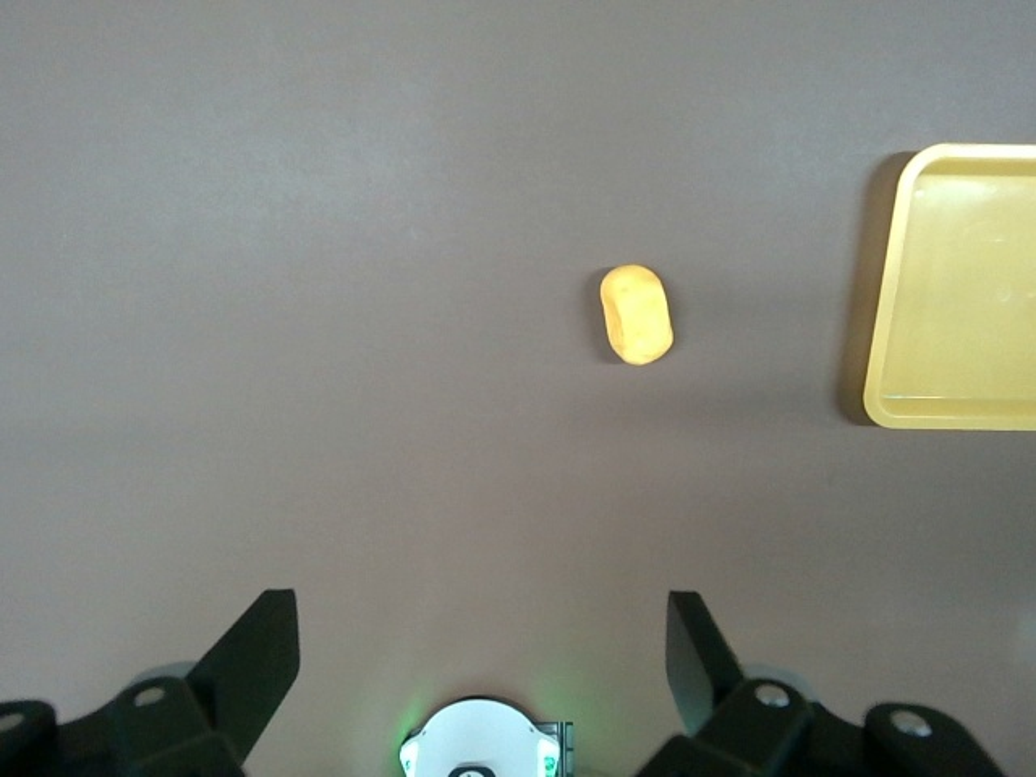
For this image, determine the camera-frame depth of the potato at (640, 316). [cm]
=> 56.3cm.
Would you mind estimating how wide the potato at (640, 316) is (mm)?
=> 60mm.
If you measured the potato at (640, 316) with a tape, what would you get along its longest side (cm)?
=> 9.2cm.
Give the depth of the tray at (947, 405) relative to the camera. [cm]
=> 62.6cm.
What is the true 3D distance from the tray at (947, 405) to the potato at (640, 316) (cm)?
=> 33.8cm.
